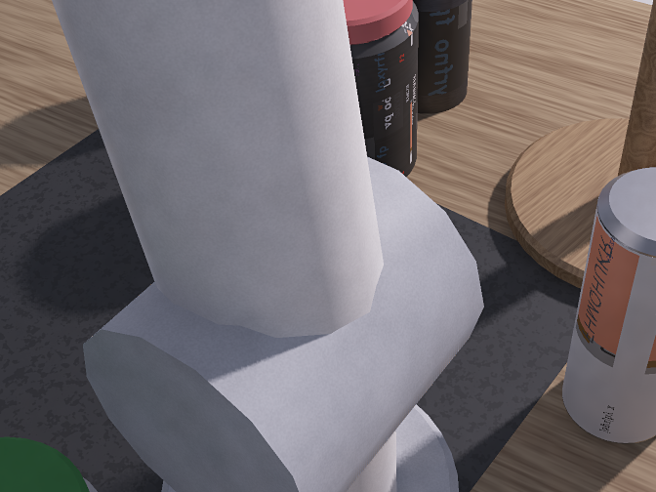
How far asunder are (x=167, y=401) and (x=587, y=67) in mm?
469

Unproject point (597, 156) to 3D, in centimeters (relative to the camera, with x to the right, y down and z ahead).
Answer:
(16.4, -5.4, 59.2)

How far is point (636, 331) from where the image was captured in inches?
15.92

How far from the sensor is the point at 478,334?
20.37 inches

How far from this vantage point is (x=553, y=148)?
60.0cm

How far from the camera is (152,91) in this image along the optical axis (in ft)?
0.800

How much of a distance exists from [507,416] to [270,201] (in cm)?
25.5

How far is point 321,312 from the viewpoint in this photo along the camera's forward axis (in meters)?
0.298

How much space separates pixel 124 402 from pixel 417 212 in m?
0.119

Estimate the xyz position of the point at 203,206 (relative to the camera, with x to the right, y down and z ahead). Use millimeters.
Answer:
(-34, -11, 267)

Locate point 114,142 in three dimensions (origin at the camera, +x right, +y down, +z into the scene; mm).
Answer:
(-57, -28, 267)

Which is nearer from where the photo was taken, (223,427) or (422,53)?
(223,427)

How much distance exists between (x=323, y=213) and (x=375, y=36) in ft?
0.854

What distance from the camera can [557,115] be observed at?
646mm

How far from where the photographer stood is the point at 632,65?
68.1cm

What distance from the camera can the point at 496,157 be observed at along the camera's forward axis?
0.619 m

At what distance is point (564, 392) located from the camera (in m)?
0.475

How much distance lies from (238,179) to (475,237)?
32.8 cm

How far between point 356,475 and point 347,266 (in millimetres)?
80
